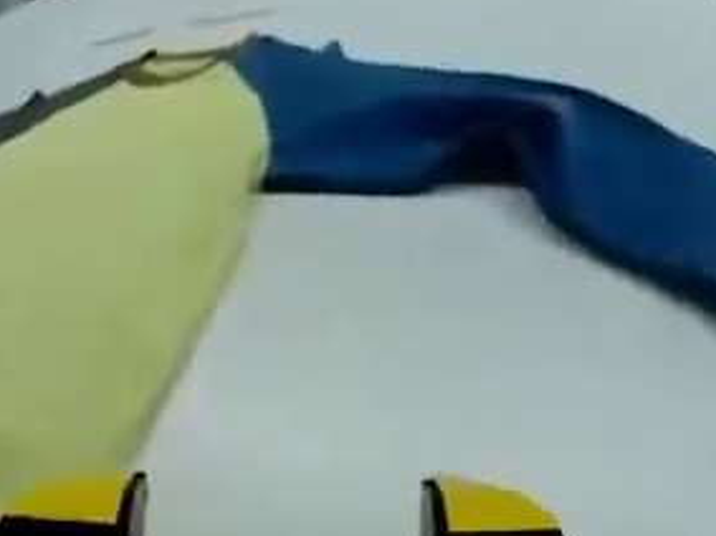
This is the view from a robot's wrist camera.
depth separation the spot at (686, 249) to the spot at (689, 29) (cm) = 14
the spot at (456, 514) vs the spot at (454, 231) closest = spot at (456, 514)
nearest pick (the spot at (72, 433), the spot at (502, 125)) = spot at (72, 433)
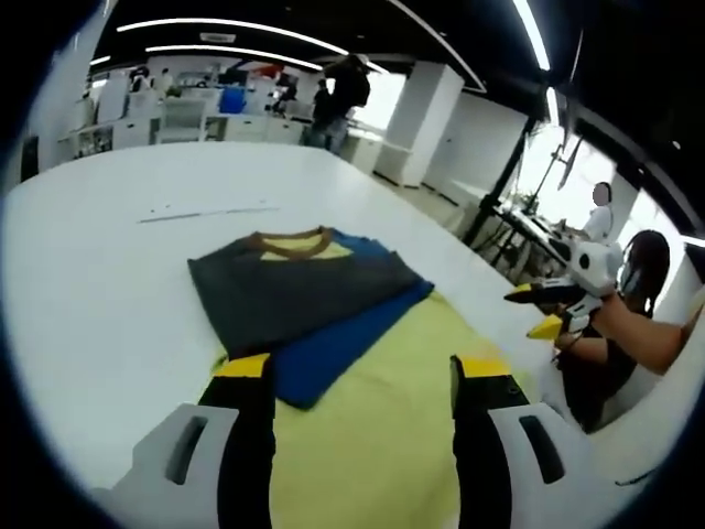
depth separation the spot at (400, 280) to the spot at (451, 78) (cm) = 276
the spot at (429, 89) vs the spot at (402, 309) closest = spot at (402, 309)
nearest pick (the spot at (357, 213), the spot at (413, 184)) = spot at (357, 213)
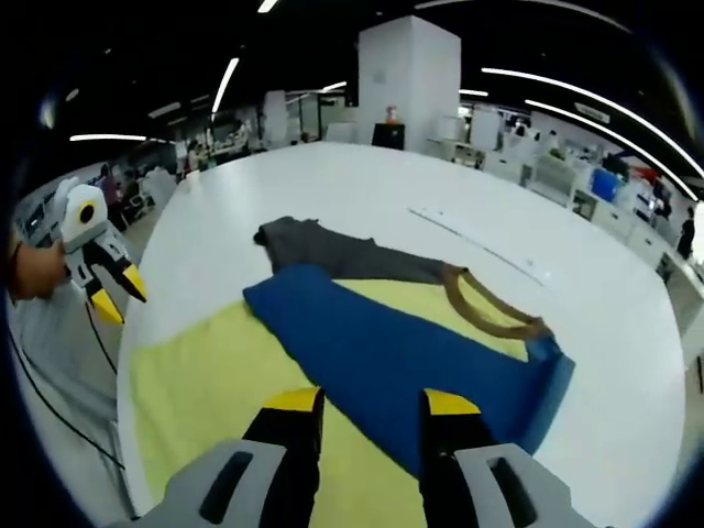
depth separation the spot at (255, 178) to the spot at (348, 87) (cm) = 187
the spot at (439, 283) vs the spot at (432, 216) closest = spot at (439, 283)
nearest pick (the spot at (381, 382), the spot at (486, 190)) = spot at (381, 382)
